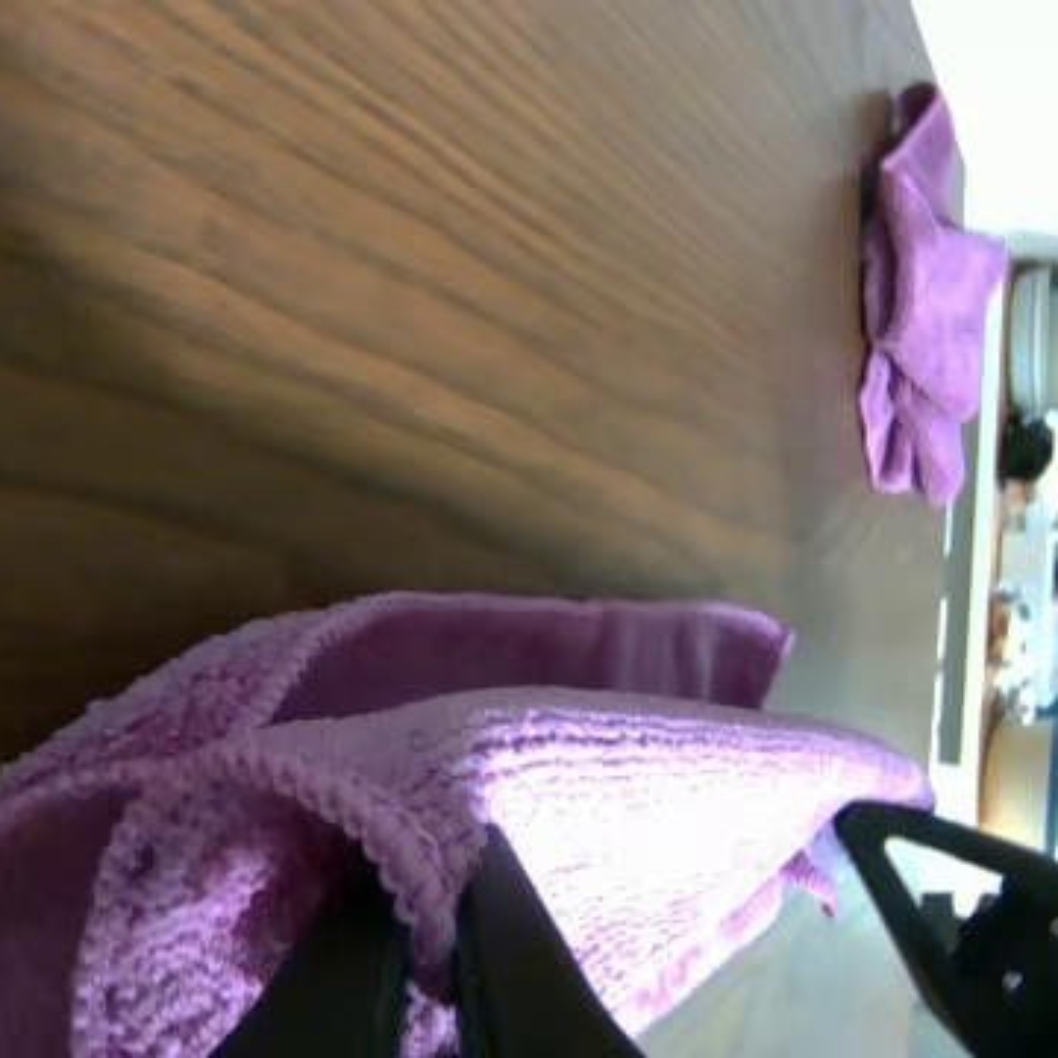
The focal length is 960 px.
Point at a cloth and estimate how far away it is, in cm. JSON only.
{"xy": [933, 263], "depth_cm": 49.0}
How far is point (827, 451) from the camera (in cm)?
46.3
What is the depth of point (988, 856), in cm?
29.0
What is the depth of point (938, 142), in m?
0.530
